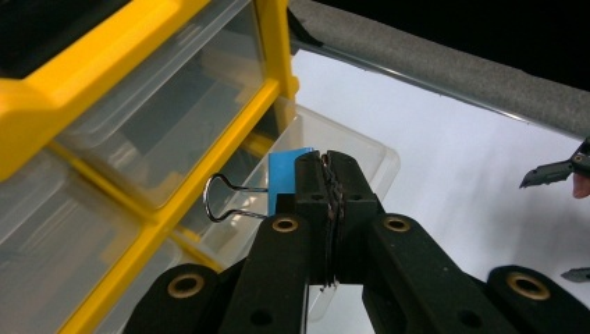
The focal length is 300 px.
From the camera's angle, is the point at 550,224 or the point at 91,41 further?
the point at 550,224

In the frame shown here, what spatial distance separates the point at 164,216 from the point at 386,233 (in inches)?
5.22

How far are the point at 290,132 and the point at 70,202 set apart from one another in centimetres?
14.0

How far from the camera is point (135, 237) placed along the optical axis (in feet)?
0.515

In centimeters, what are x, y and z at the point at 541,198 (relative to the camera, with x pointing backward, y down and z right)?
(-37.9, 3.9, 31.3)

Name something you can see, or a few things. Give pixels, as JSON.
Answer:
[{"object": "pulled-out clear drawer", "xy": [362, 149]}, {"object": "blue binder clip", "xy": [288, 174]}]

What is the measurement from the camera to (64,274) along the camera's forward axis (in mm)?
128

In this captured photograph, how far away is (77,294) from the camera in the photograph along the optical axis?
0.138 m

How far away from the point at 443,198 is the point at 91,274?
0.377 m

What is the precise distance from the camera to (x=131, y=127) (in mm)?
126

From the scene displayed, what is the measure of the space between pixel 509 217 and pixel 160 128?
40.7 centimetres

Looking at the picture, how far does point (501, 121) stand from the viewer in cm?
43.8

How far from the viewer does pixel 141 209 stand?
0.149 metres

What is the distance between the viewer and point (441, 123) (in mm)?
442

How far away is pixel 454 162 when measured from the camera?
0.411 m

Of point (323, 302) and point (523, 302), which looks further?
point (323, 302)

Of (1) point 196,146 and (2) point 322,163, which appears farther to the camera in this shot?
(1) point 196,146

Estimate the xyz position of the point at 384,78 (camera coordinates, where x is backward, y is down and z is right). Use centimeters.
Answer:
(-49.3, -14.5, 14.7)
